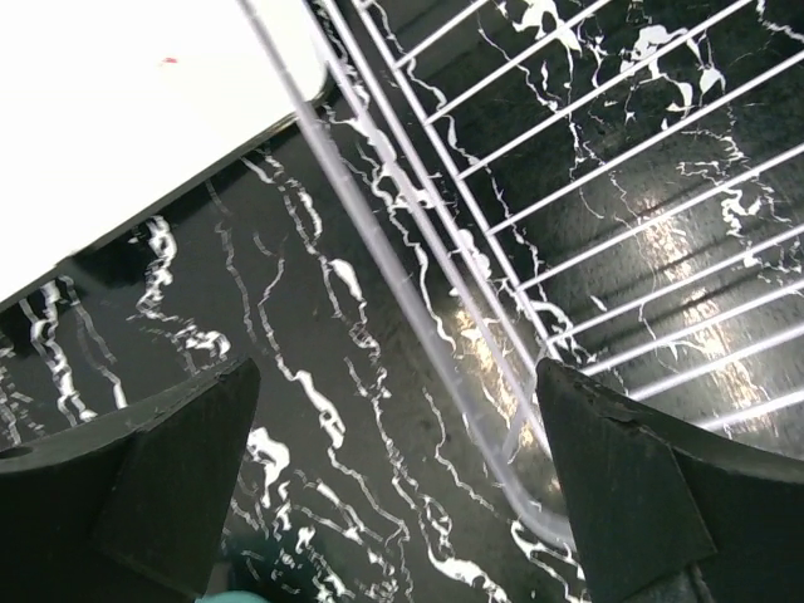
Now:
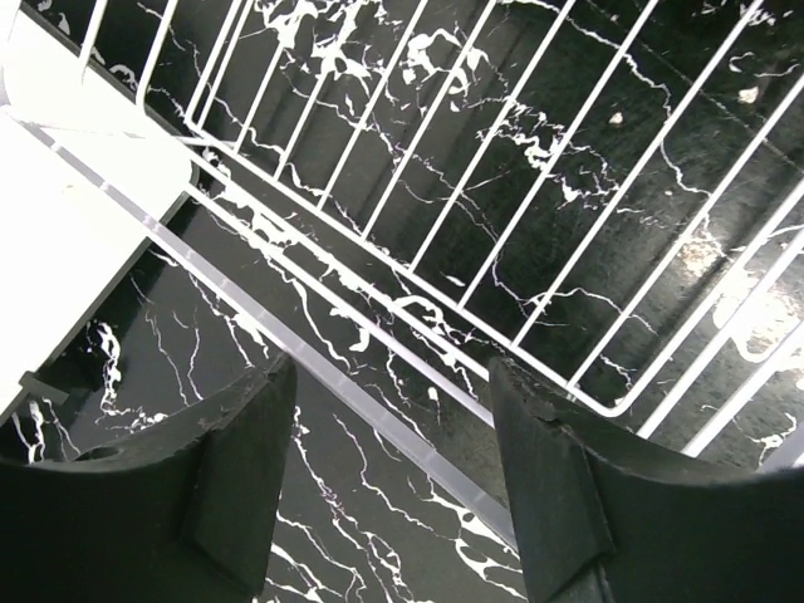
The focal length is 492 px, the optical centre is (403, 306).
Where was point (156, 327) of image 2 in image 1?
[229, 242]
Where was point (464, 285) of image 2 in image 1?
[605, 310]
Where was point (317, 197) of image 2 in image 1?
[468, 166]
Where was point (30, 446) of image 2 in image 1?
[36, 321]
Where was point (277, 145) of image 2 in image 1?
[438, 88]
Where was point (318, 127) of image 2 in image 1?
[496, 88]
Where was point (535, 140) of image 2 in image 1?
[738, 193]
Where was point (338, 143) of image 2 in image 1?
[515, 115]
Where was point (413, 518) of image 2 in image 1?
[478, 496]
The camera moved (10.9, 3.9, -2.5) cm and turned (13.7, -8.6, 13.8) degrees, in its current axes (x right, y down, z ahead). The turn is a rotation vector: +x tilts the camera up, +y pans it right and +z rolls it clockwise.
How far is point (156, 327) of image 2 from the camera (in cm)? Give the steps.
Same point in image 1: (229, 242)
Lens distortion: small
With the camera's turn undone = (229, 242) rotated by (-13.7, 8.6, -13.8) degrees = (311, 393)
Disparity in x = 311 - 156 = 155 px
Pixels from centre = 311 - 403 = -92 px
Depth = (focal length · move right - pixels from centre · move ahead) / disparity = (492 · 10.9 - (-92) · (-2.5)) / 155 = (5362.8 - 230) / 155 = 5132.8 / 155 = 33.1 cm
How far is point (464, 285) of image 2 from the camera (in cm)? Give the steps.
Same point in image 1: (605, 310)
Lens distortion: small
With the camera's turn undone = (605, 310) rotated by (-13.7, 8.6, -13.8) degrees = (712, 371)
Disparity in x = 712 - 464 = 248 px
Pixels from centre = 712 - 403 = 309 px
Depth = (focal length · move right - pixels from centre · move ahead) / disparity = (492 · 10.9 - 309 · (-2.5)) / 248 = (5362.8 - (-772.5)) / 248 = 6135.3 / 248 = 24.7 cm
